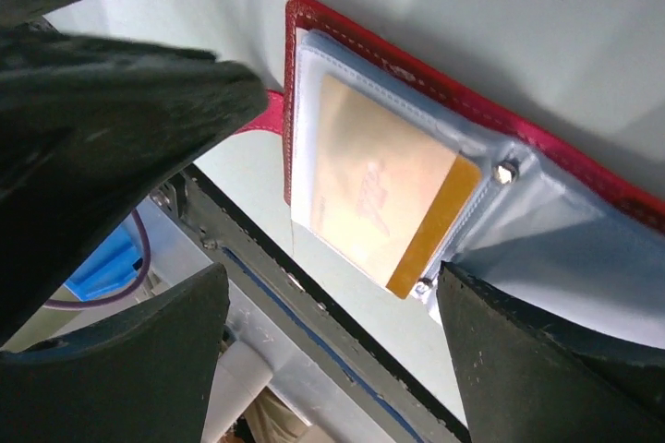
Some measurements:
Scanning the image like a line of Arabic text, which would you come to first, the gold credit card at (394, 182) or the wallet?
the wallet

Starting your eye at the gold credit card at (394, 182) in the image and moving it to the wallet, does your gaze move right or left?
right

